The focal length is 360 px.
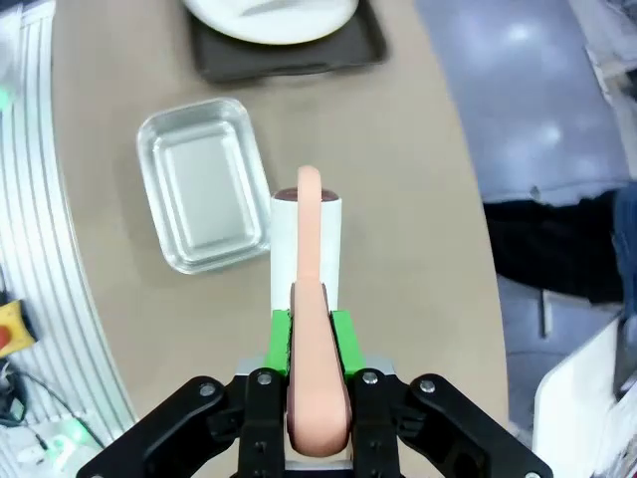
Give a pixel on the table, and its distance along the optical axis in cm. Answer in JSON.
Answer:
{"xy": [398, 169], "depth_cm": 50.6}

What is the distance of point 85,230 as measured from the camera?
1.259 feet

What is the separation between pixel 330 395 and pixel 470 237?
500 mm

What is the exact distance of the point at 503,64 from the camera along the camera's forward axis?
1.713 meters

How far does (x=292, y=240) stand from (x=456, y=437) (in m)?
0.137

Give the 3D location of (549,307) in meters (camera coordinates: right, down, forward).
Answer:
(1.346, 0.355, 1.795)

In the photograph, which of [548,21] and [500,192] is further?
[548,21]

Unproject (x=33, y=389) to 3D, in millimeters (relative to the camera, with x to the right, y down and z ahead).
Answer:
(-518, 259, 467)

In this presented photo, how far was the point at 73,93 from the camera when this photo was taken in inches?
14.64

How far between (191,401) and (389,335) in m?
0.436

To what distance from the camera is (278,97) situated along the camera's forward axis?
1.492ft

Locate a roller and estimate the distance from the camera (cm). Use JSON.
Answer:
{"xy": [307, 244], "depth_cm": 18.3}

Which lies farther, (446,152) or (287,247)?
(446,152)

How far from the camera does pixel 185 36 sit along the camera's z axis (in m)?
0.416

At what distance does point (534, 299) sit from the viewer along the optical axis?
5.809 feet

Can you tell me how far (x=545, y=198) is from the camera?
179.1cm

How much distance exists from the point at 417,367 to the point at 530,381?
5.778 ft

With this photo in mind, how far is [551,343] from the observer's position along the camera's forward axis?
179.7 centimetres

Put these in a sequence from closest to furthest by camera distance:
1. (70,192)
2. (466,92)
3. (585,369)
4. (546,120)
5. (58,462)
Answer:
(70,192) → (58,462) → (585,369) → (466,92) → (546,120)
